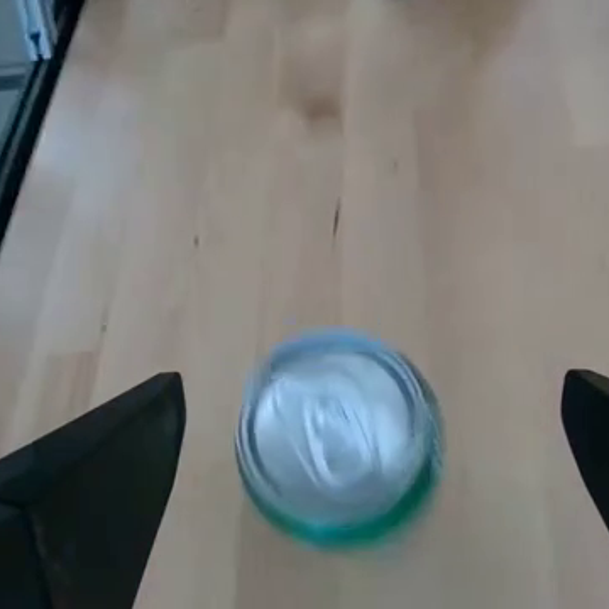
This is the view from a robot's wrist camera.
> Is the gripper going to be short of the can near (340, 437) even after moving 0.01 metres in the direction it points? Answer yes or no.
Yes.
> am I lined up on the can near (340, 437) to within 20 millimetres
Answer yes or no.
No.
